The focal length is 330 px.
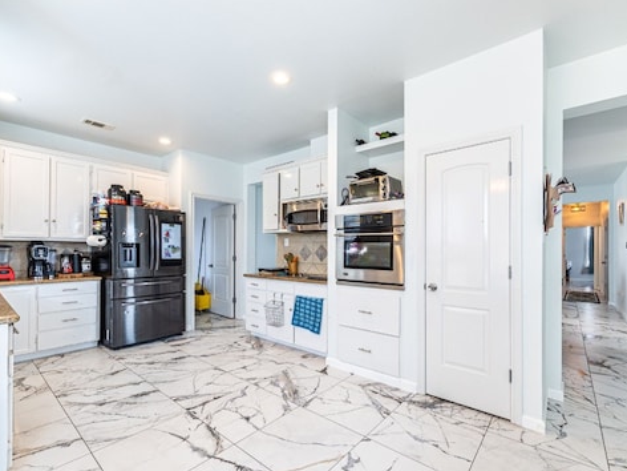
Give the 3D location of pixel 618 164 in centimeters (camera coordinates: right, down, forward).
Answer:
(475, -109, 515)

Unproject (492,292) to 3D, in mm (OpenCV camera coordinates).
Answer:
(1264, 406, 2294)

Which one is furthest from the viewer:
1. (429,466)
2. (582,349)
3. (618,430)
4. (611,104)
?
(582,349)

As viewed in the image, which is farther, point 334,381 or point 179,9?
point 334,381

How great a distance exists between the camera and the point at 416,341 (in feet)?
8.65

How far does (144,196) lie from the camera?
15.2 feet

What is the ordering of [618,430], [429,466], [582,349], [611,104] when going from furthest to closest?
[582,349] → [611,104] → [618,430] → [429,466]

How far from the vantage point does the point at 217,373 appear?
3.04 metres

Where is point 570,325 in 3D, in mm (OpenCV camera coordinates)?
(4025, 1416, 5033)

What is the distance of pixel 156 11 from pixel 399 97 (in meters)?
2.08

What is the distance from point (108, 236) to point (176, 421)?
8.47 ft

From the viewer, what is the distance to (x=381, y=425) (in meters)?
2.14

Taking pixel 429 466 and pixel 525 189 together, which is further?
pixel 525 189

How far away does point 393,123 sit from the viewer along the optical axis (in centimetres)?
372

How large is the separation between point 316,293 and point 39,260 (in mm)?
3234

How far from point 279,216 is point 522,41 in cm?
304

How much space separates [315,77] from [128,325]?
340 centimetres

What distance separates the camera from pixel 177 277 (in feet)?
14.4

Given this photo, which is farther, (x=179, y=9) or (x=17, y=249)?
(x=17, y=249)

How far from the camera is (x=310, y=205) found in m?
4.12

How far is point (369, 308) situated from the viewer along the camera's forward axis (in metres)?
2.97

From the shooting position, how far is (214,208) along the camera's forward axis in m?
6.14

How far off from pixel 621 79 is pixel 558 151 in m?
0.57
